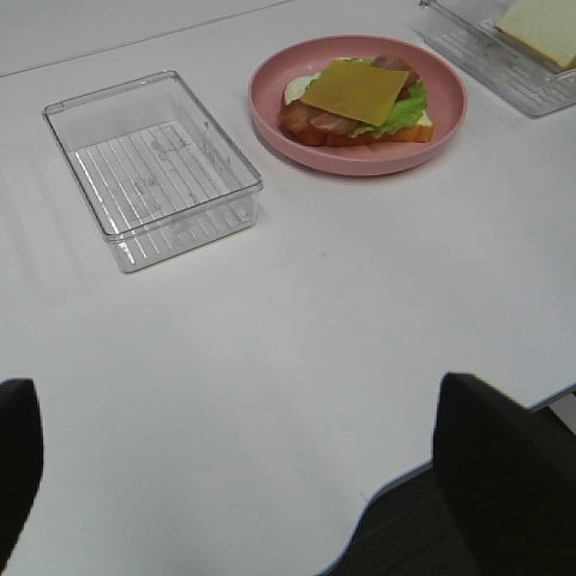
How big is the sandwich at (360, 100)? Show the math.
Physical span ≈ 13.6 cm
Edge pixels: (283, 104), (428, 97)
Span in pixels = sqrt((428 - 283)^2 + (104 - 97)^2) = 145 px
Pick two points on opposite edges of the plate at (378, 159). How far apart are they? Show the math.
Physical span ≈ 20.3 cm
Edge pixels: (250, 105), (466, 105)
Span in pixels = 466 - 250 = 216 px
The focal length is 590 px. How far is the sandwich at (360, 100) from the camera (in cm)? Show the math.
Depth = focal length * physical span / span in pixels = 590 * 13.6 / 145 = 55.3 cm
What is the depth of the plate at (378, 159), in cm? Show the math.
Depth = focal length * physical span / span in pixels = 590 * 20.3 / 216 = 55.4 cm
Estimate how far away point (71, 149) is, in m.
0.578
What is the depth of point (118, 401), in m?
0.398
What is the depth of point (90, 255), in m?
0.487
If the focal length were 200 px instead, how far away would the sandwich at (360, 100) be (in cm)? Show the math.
Depth = focal length * physical span / span in pixels = 200 * 13.6 / 145 = 18.8 cm
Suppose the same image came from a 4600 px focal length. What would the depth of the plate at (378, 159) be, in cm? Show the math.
Depth = focal length * physical span / span in pixels = 4600 * 20.3 / 216 = 432.3 cm
